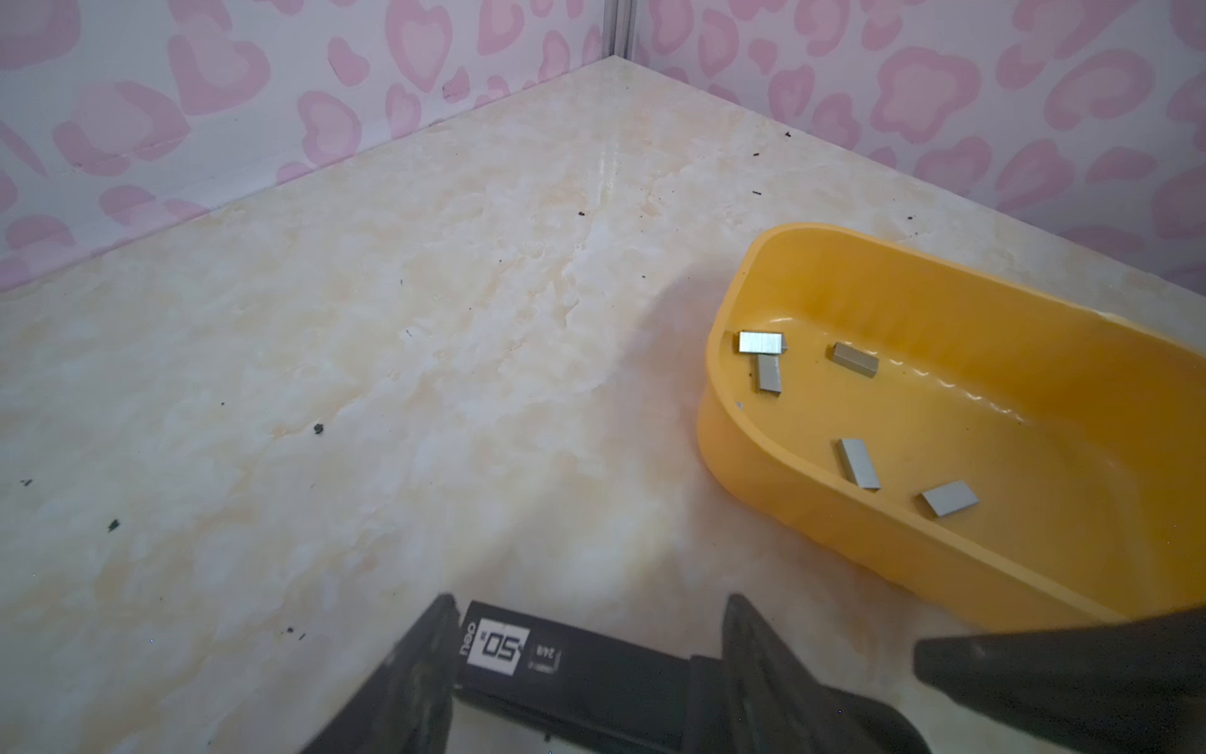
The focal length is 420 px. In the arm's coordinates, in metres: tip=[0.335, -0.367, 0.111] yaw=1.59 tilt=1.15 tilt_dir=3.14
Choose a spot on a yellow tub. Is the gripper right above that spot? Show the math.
Yellow tub: pixel (1027, 396)
Going straight down, the gripper lands at: (575, 659)
Offset right in the picture ≈ 0.263 m
Offset up in the picture ≈ 0.124 m
Picture right, in the arm's axes = (cos(yaw), sin(yaw)) = (cos(1.59), sin(1.59)) = (-0.019, 1.000)
Picture up, in the arm's axes = (-sin(yaw), cos(yaw)) = (-1.000, -0.019)
Move = offset right × picture right + offset up × picture up = 0.263 × (-0.019, 1.000) + 0.124 × (-1.000, -0.019) = (-0.129, 0.261) m
Target = tip + move = (0.335, -0.367) + (-0.129, 0.261) = (0.206, -0.106) m
Distance to move = √((-0.129)² + 0.261²) = 0.291 m
Lined up (within 0.02 m)? 0.291 ≥ 0.02, so no
